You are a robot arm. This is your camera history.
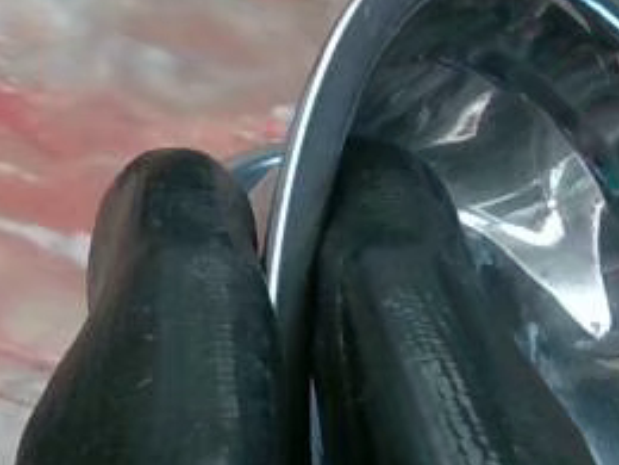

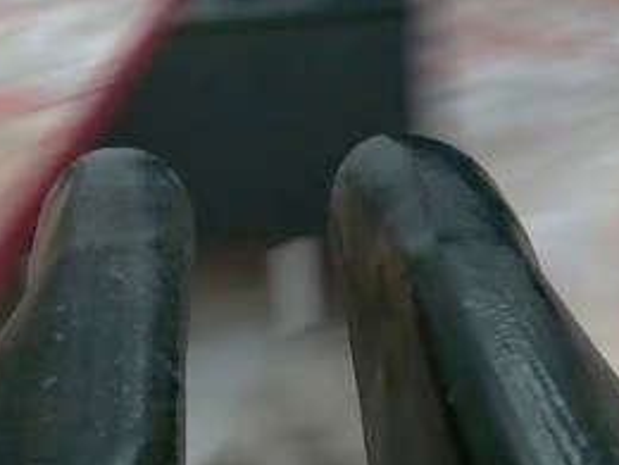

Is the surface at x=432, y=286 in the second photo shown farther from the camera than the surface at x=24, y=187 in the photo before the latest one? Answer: No
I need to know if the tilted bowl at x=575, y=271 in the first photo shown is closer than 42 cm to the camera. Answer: Yes
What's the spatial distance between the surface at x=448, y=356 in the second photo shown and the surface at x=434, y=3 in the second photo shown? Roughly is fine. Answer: 70 cm
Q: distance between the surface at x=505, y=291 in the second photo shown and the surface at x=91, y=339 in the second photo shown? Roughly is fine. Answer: 3 cm
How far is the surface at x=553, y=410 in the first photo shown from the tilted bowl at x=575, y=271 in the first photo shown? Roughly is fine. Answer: 12 cm
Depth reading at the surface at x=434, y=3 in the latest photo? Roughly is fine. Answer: 74 cm
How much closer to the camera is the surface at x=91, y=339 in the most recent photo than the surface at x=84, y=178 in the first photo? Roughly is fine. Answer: 28 cm
